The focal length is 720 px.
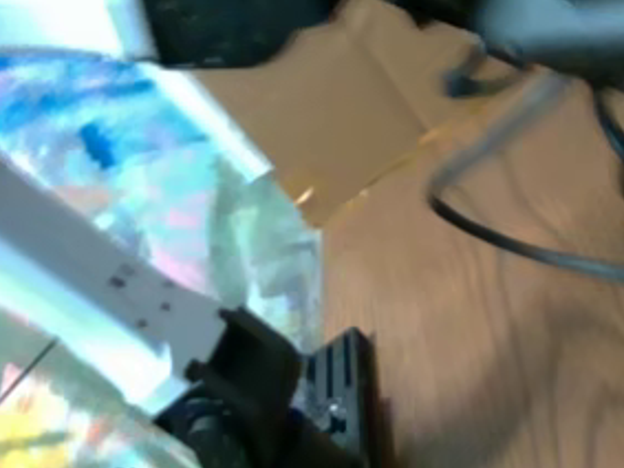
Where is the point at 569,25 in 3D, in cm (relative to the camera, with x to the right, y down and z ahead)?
(5.3, -4.3, 14.2)

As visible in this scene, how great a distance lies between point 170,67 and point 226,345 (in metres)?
0.212

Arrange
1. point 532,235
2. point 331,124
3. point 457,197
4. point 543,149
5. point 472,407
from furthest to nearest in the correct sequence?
1. point 331,124
2. point 457,197
3. point 543,149
4. point 532,235
5. point 472,407

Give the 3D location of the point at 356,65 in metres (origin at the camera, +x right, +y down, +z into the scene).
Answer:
(0.061, -0.219, 0.944)

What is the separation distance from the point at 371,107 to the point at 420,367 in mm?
475

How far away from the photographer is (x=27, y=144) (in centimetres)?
99.7

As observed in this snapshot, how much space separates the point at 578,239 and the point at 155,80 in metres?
0.612

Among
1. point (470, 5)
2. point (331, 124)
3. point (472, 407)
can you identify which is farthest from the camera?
point (331, 124)

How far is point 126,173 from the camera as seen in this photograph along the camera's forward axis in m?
1.013

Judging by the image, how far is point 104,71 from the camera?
0.959 m

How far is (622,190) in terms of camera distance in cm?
56.1

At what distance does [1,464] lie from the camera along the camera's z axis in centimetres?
124.8

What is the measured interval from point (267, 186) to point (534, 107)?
38.4 cm

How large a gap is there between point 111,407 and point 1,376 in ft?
0.570

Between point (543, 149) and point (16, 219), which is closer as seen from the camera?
point (16, 219)

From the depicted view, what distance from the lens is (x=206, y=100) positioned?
971 millimetres

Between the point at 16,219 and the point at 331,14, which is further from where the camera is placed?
the point at 16,219

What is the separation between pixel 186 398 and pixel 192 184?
0.628 meters

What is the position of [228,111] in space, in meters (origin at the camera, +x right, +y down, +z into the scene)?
(-0.106, -0.161, 0.978)

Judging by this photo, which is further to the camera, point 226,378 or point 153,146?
point 153,146

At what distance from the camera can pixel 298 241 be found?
104.3cm

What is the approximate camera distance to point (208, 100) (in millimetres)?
970

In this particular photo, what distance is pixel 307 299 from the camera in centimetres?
104.0
